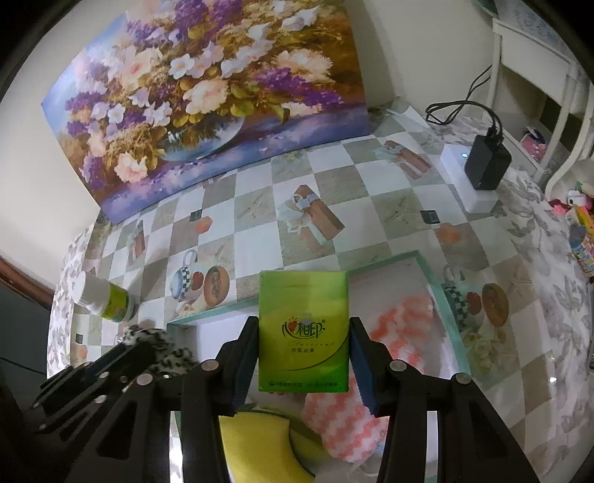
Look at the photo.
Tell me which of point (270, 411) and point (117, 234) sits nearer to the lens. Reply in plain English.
For point (270, 411) versus point (117, 234), closer to the camera is point (270, 411).
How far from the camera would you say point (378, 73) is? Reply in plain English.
Point (378, 73) sits 31.0 cm from the camera.
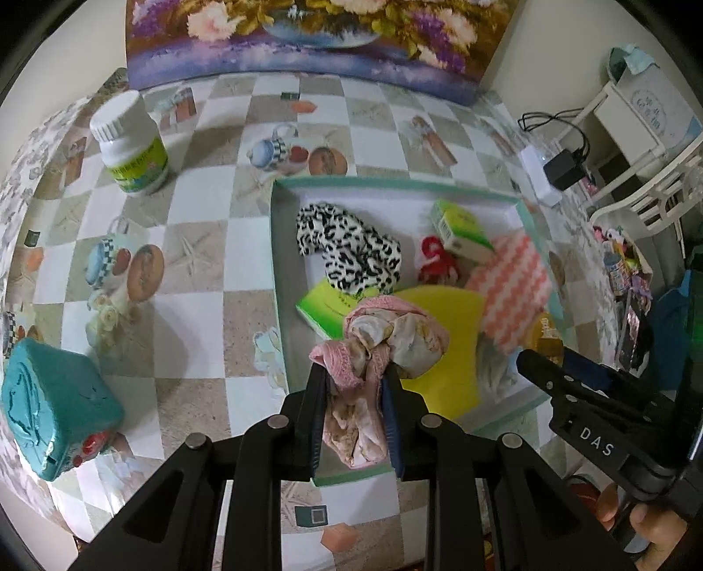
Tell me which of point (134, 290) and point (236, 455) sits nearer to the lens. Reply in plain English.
For point (134, 290) versus point (236, 455), closer to the camera is point (236, 455).
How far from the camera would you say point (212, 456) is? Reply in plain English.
Point (212, 456) sits 6.3 cm from the camera.
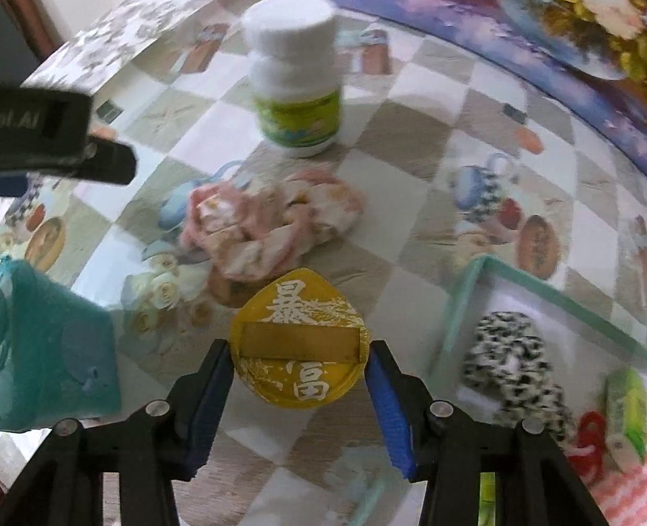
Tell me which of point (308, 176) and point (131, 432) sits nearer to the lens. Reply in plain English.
For point (308, 176) versus point (131, 432), closer to the camera is point (131, 432).
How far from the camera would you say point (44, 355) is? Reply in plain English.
Point (44, 355) sits 9.5 cm from the camera.
